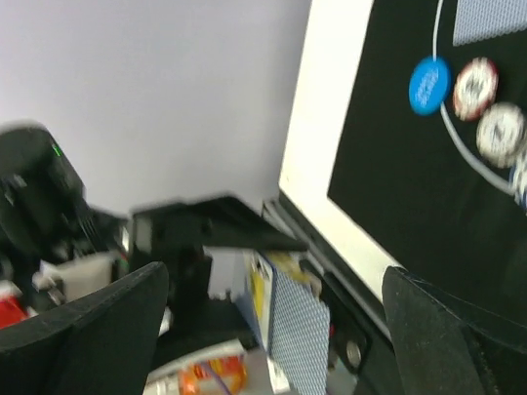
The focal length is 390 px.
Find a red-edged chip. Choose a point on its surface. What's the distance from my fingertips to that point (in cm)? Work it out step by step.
Where the fingertips would meet: at (275, 272), depth ≈ 14.9 cm
Red-edged chip: at (476, 81), depth ≈ 31.7 cm
Ahead = object depth - fingertip depth = 31.7 - 14.9 = 16.8 cm
Right of the fingertips ≈ 16.4 cm
Down from the fingertips ≈ -13.8 cm
Straight-line distance = sqrt(ahead^2 + right^2 + down^2) = sqrt(16.8^2 + 16.4^2 + (-13.8)^2) = 27.2 cm
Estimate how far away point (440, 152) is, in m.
0.368
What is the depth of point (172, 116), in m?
0.640
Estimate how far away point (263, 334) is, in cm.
26.2
